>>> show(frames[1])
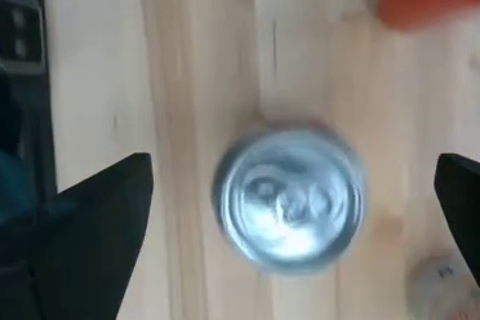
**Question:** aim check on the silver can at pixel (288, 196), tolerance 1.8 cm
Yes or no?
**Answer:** no

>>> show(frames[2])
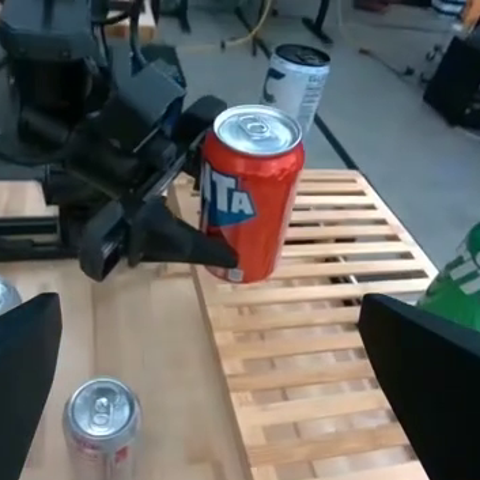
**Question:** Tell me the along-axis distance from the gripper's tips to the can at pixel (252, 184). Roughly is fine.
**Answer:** roughly 17 cm

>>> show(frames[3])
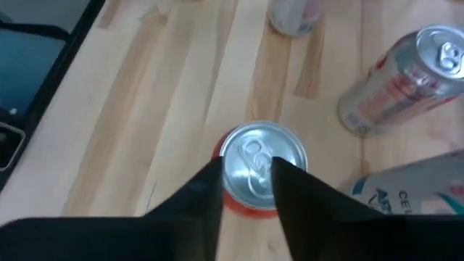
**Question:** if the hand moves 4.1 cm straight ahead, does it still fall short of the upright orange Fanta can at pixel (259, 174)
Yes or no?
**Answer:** no

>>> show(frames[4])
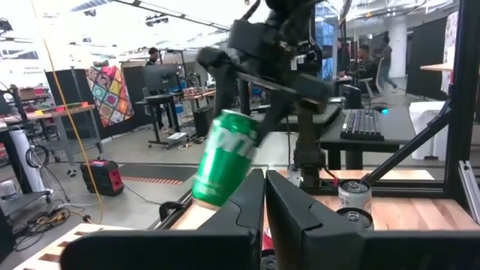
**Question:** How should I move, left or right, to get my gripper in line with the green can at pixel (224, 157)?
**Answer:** left

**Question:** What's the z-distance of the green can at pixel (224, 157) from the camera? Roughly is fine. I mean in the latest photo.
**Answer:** roughly 29 cm

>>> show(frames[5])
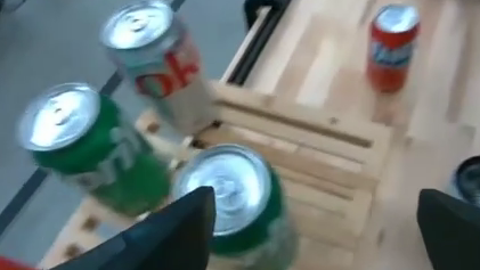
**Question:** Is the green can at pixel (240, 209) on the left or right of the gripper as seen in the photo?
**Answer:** left

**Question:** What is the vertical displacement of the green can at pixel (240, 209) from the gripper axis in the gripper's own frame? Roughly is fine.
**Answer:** down by 5 cm

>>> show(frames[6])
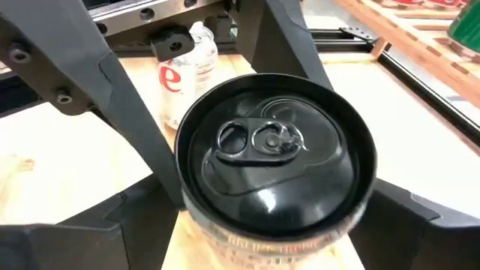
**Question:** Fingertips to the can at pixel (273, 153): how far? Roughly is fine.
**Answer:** roughly 4 cm

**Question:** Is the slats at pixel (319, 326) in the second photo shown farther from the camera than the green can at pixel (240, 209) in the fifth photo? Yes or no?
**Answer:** yes

